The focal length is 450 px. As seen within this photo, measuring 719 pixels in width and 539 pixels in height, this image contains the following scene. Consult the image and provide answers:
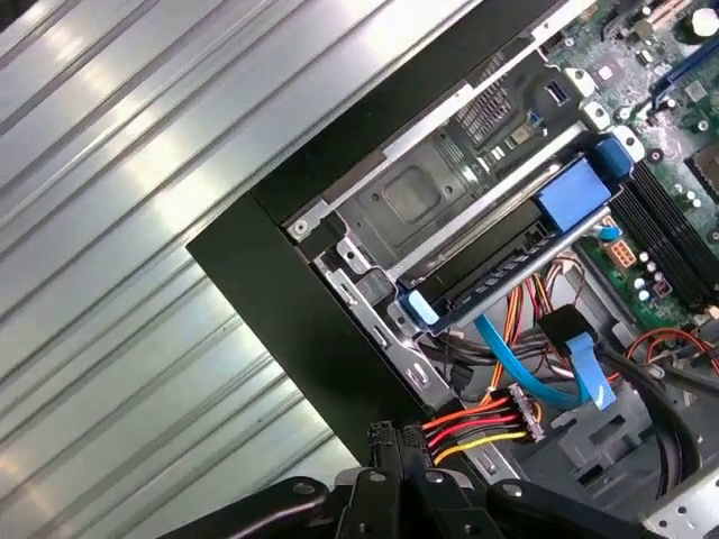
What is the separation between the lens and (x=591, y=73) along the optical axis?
323mm

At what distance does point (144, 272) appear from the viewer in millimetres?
355

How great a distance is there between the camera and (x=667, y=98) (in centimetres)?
32.1

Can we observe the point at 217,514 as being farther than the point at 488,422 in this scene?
No

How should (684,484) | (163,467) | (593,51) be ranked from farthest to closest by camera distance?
(163,467), (593,51), (684,484)

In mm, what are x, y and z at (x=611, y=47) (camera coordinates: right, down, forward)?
(184, -166, 321)

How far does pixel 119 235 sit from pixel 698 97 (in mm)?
452

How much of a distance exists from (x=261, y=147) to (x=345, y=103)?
0.074 meters

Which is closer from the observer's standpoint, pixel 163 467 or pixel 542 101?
pixel 542 101

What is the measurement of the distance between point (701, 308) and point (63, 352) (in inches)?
19.37

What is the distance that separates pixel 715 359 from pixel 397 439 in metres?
0.267

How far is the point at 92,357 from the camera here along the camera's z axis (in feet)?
1.176

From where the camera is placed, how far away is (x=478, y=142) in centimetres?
31.4

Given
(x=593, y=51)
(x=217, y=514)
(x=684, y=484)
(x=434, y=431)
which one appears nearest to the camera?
(x=217, y=514)

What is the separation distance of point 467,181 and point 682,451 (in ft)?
0.711

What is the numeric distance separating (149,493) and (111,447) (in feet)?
0.162

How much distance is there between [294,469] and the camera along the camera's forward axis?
1.183 feet

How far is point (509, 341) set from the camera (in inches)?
11.04

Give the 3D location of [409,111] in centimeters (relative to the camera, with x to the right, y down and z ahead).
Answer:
(2.0, -6.4, 17.4)

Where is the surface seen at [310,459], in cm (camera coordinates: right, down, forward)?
(-4.0, 15.0, 36.0)

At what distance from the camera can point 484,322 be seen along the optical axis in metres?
0.243

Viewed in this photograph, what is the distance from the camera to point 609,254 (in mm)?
324

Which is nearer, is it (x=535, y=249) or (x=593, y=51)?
(x=535, y=249)
